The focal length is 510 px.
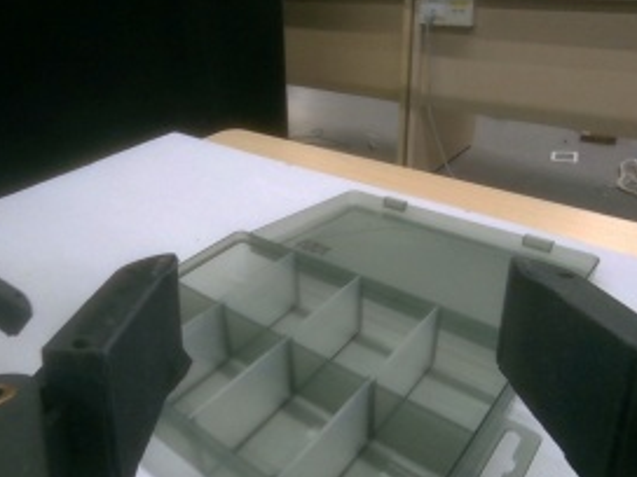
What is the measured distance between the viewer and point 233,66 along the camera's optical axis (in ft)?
4.139

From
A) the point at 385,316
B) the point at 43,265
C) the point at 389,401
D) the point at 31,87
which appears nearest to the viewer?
the point at 389,401

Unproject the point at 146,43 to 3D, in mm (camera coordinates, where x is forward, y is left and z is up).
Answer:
(1030, 352, 399)

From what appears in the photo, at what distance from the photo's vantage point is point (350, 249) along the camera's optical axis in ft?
1.269

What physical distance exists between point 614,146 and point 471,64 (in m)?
1.039

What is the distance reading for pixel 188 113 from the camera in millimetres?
1177

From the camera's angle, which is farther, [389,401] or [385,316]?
[385,316]

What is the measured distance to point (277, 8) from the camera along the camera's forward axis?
4.376 feet

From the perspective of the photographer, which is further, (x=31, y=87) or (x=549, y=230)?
(x=31, y=87)

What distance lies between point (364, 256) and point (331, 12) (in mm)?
1593

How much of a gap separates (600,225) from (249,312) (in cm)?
32.8

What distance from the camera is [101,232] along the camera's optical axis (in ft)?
1.407

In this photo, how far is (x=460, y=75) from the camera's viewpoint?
1652 millimetres

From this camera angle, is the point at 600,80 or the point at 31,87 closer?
the point at 31,87

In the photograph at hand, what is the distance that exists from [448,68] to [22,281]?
1551 mm

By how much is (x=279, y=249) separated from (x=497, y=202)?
26.3 cm

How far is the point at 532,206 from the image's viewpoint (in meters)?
0.485

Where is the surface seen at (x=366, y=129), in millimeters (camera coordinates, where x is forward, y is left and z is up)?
(2410, -221, 508)

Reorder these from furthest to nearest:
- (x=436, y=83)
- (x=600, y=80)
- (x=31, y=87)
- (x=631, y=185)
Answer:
(x=631, y=185) > (x=436, y=83) > (x=600, y=80) > (x=31, y=87)

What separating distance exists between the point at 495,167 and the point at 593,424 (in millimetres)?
2207

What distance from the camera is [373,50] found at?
1.757 meters

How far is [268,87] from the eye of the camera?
139.4 centimetres

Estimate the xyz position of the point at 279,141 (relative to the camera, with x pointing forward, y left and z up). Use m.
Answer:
(0.661, 0.051, 0.125)
